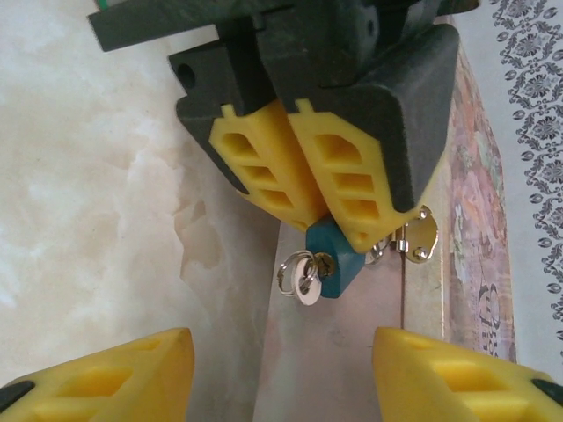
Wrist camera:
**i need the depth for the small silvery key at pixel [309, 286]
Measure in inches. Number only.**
4.2

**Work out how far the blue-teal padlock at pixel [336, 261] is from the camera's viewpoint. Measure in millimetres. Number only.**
110

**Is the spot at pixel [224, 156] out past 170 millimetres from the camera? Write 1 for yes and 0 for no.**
0

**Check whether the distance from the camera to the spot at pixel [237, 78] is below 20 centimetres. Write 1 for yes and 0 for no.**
1

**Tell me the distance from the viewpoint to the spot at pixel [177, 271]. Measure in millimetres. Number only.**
188

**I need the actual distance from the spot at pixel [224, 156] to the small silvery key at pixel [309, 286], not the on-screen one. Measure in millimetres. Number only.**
47

